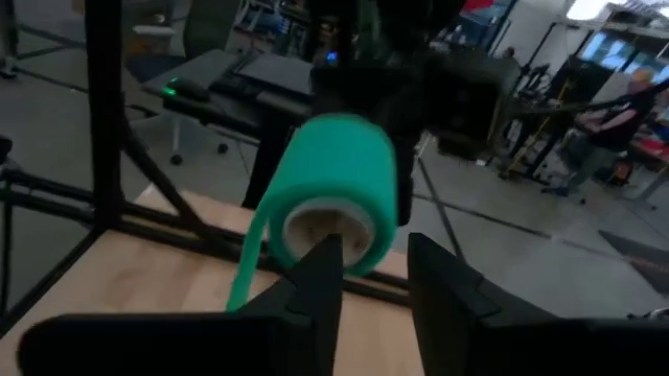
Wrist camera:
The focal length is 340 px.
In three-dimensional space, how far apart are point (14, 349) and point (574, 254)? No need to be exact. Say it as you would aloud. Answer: three hundred seventy centimetres
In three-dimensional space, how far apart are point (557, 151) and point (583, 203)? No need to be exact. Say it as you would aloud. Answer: eighty-four centimetres
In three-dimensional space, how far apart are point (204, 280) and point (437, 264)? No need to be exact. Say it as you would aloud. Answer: sixty-six centimetres
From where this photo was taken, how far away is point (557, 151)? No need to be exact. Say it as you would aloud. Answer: four hundred seven centimetres
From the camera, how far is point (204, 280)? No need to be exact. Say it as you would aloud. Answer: sixty-six centimetres
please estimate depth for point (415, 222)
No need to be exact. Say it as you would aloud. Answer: two hundred sixty-one centimetres
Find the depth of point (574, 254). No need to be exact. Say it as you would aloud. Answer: three hundred six centimetres
